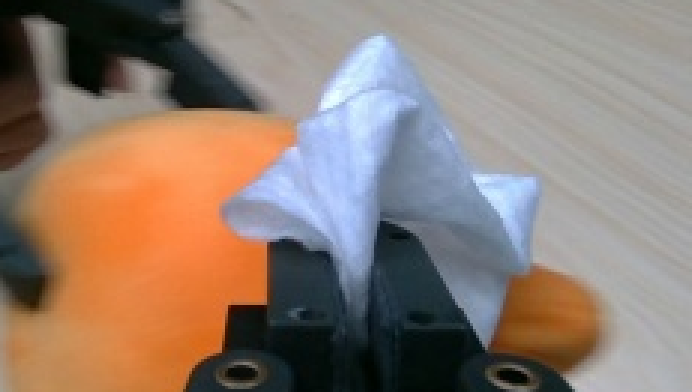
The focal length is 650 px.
Question: I need the actual distance from point (184, 172) to point (444, 19), not the on-screen one.
Answer: 30.5 centimetres.

Question: does point (49, 130) sit further than 10 centimetres away from the lens
Answer: Yes.

Question: Tell me the distance from the viewpoint to point (109, 151).
Answer: 12.6 centimetres.

Question: So how far away from us is point (196, 157) in this picture?
Answer: 11.8 centimetres.

